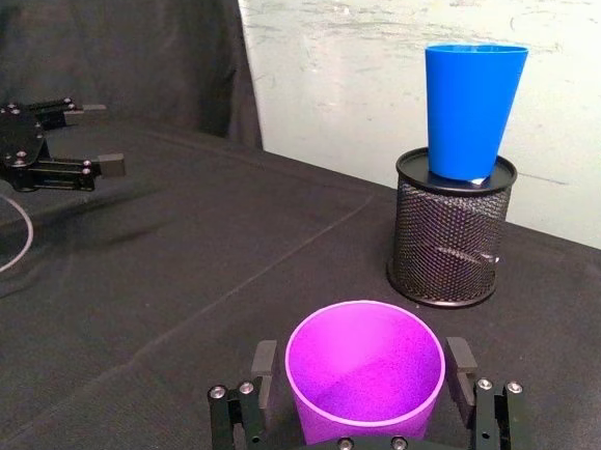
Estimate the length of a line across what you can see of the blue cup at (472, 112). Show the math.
Actual size ≈ 5.0 cm
Endpoints: (428, 112), (509, 112)
Apparent size = 509 - 428 = 81 px
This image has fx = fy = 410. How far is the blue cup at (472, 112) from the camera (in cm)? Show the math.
Distance from the camera = focal length × actual size / apparent size = 410 × 5.0 / 81 = 25.3 cm
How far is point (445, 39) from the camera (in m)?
0.659
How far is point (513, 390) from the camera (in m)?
0.136
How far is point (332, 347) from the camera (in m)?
0.195
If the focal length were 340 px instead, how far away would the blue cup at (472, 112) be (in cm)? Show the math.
Distance from the camera = focal length × actual size / apparent size = 340 × 5.0 / 81 = 21.0 cm
